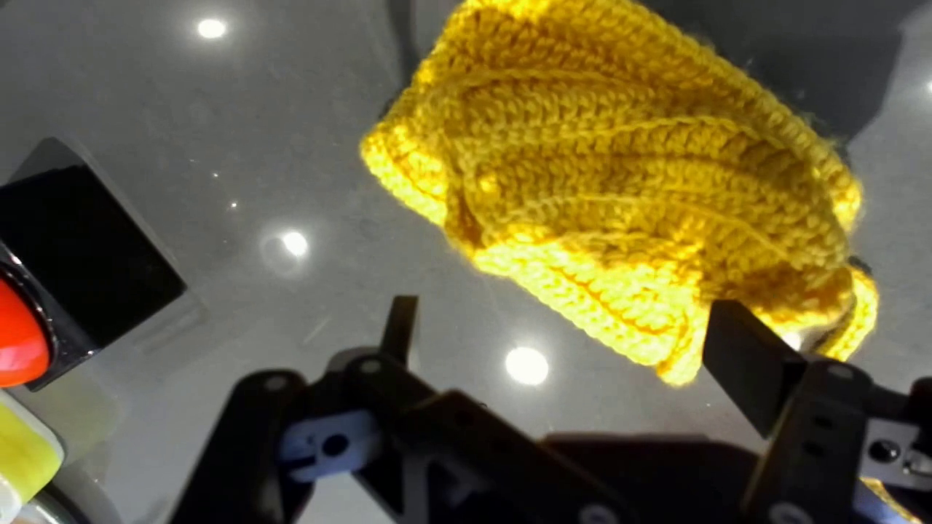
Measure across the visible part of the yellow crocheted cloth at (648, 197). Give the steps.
Actual size ≈ 20.4 cm
Edge pixels: (434, 49), (859, 342)
Size in the image = √((859 − 434)² + (342 − 49)²) = 516 px
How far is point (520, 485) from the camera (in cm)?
7.5
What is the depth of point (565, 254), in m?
0.175
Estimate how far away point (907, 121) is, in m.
0.206
